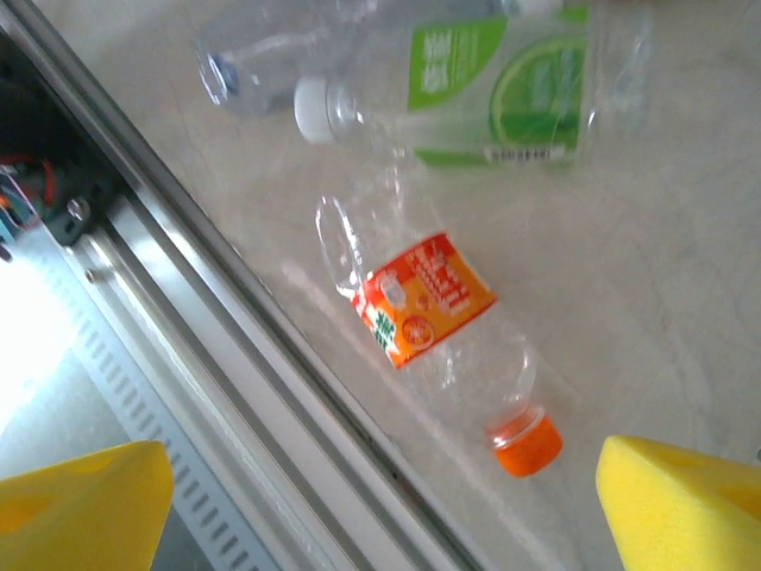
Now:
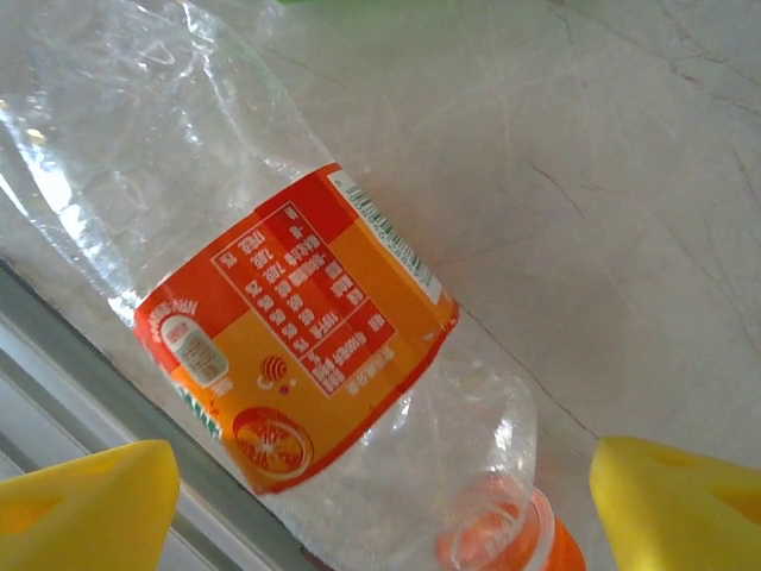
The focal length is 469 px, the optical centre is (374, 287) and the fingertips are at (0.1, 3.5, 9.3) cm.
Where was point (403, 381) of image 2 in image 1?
[473, 314]
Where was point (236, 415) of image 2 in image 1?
[405, 319]
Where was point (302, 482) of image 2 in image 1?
[428, 349]
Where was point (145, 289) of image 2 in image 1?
[376, 268]
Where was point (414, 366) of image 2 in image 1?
[478, 310]
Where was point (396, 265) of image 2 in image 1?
[472, 272]
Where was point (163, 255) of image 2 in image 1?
[384, 254]
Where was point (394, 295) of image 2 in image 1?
[470, 282]
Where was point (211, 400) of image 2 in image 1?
[395, 313]
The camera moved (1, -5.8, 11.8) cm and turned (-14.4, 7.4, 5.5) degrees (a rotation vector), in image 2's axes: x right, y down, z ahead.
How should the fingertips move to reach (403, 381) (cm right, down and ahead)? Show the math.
In image 1: (473, 314)
Lens distortion: small
Corrected for the turn = (473, 314) rotated by (14.4, -7.4, -5.5) degrees = (409, 189)
Disparity in y = 189 - 381 = -192 px
Pixels from centre = 189 - 287 = -98 px
Depth = (focal length * move down - pixels from centre * move ahead) / disparity = (469 * (-5.8) - (-98) * 11.8) / (-192) = (-2720.2 - (-1156.4)) / (-192) = -1563.8 / (-192) = 8.1 cm
Right of the camera = (x - centre x) * depth / focal length = (403 - 374) * 8.1 / 469 = 0.5 cm
Down from the camera = (y - centre y) * depth / focal length = (381 - 287) * 8.1 / 469 = 1.6 cm
Offset = (right, down, depth) - fingertips = (0.5, 1.6, 8.1) - (0.1, 3.5, 9.3) = (0.4, -1.9, -1.2) cm
Between the fingers? no
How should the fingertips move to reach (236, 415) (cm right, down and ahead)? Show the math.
In image 1: (405, 319)
Lens distortion: small
Corrected for the turn = (405, 319) rotated by (14.4, -7.4, -5.5) degrees = (341, 200)
Disparity in y = 200 - 415 = -215 px
Pixels from centre = 200 - 287 = -87 px
Depth = (focal length * move down - pixels from centre * move ahead) / disparity = (469 * (-5.8) - (-87) * 11.8) / (-215) = (-2720.2 - (-1026.6)) / (-215) = -1693.6 / (-215) = 7.9 cm
Right of the camera = (x - centre x) * depth / focal length = (236 - 374) * 7.9 / 469 = -2.3 cm
Down from the camera = (y - centre y) * depth / focal length = (415 - 287) * 7.9 / 469 = 2.2 cm
Offset = (right, down, depth) - fingertips = (-2.3, 2.2, 7.9) - (0.1, 3.5, 9.3) = (-2.4, -1.3, -1.4) cm
Between the fingers? no
